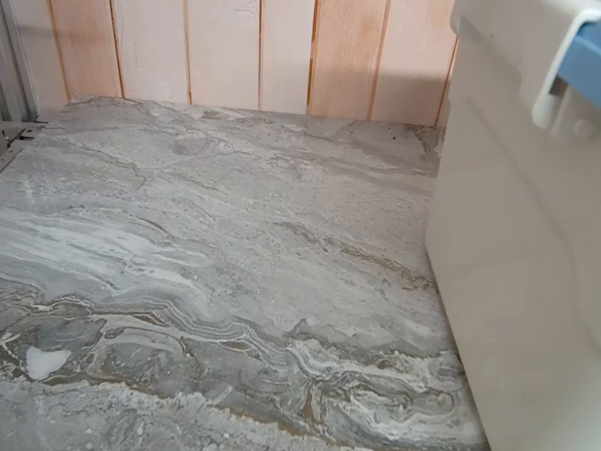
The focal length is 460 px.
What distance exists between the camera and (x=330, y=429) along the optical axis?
221mm

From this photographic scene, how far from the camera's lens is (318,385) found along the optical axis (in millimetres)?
238

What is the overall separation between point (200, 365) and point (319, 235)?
0.126 metres

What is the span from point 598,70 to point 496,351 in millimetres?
130

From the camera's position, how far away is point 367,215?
1.157 ft

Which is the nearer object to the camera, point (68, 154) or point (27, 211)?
point (27, 211)

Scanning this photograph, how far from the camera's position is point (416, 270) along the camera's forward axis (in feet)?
1.020

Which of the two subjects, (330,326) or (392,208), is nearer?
(330,326)

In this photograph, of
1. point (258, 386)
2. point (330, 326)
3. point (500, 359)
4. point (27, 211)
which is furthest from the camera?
point (27, 211)

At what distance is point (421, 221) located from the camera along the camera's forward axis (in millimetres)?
354

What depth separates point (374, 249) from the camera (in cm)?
32.3

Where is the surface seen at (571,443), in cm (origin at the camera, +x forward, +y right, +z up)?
(15.9, 9.5, -7.2)

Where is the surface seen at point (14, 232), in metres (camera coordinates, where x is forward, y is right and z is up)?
(0.310, -0.187, -0.004)

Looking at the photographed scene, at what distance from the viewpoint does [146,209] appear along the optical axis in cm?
33.8

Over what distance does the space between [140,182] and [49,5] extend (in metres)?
0.200

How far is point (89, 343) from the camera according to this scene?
9.76 inches

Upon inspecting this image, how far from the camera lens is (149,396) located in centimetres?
22.7

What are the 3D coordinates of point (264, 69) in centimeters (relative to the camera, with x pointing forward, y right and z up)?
(46.0, -3.6, 14.4)

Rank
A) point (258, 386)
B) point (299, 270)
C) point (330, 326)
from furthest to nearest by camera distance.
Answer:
point (299, 270) → point (330, 326) → point (258, 386)

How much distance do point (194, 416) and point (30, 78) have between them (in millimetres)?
393

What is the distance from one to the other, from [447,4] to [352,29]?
0.090m

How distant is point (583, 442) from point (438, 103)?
37.5 centimetres

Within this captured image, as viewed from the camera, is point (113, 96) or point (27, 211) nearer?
point (27, 211)
